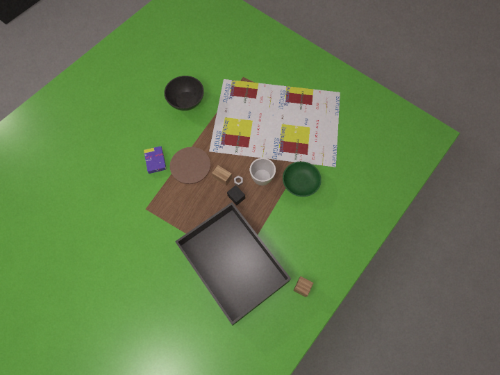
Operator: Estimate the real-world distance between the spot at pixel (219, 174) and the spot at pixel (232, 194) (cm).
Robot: approximately 6 centimetres
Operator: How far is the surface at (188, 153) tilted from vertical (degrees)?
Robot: approximately 90°
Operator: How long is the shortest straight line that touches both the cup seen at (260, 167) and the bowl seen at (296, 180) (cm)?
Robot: approximately 2 centimetres
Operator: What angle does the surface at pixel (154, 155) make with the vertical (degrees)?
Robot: approximately 90°
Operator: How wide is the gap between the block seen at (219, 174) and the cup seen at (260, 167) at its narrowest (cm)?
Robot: approximately 4 centimetres
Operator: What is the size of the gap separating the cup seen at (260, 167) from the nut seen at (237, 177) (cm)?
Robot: approximately 2 centimetres
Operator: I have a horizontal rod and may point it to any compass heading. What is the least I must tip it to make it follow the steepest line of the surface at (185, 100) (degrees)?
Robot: approximately 0°
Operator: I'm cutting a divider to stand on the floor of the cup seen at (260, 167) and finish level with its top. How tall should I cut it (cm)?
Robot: approximately 4 centimetres
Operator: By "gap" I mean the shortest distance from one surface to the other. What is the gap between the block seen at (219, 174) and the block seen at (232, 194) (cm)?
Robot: approximately 2 centimetres
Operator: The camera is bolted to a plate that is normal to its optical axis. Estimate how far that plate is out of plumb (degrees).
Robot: approximately 68°
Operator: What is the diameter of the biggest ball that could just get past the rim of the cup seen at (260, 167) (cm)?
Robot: approximately 5 centimetres
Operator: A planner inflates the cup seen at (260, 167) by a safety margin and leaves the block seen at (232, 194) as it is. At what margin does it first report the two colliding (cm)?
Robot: approximately 4 centimetres
